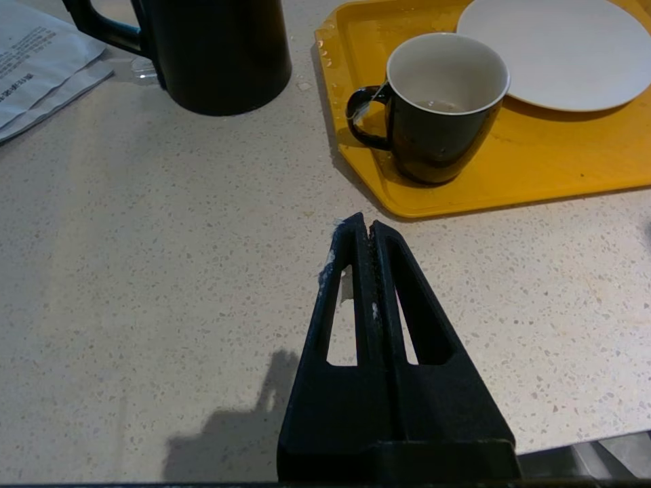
If something is placed just left of the black kettle near x=213, y=41 in the picture, is it on the side of the black kettle near x=213, y=41 that faces the mug near x=442, y=92?

no

From the camera's viewpoint, should the mug near x=442, y=92 be moved right or left to close the sideways gap to the black kettle near x=213, y=41?

left

